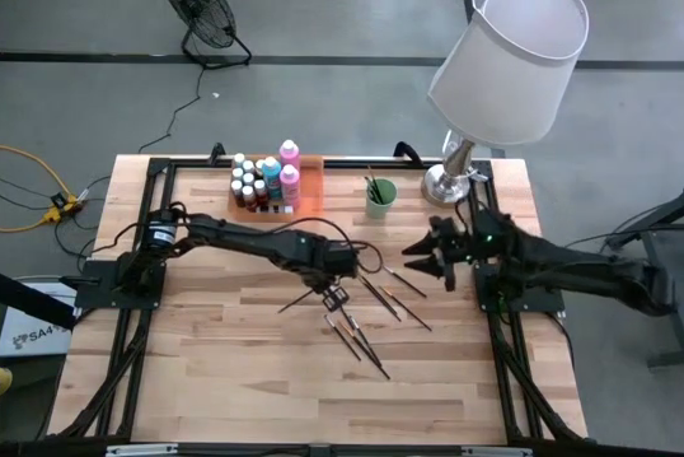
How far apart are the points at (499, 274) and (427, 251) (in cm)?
17.1
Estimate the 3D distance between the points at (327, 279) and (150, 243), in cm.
39.7
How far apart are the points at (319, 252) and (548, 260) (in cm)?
45.7
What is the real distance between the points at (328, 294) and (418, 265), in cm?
20.8
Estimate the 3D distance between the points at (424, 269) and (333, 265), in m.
0.222
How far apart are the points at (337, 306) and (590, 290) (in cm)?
52.8
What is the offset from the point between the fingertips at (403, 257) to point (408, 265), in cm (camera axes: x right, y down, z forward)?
0.7, 1.6, -1.9
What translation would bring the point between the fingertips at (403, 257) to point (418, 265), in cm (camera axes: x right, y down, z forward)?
2.7, 1.5, -2.9
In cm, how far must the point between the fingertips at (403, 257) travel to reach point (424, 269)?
5.2
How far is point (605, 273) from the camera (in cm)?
76.7
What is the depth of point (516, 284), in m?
0.911
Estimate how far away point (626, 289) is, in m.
0.775
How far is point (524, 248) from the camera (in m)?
0.824
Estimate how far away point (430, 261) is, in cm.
86.5
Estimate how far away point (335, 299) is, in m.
0.892
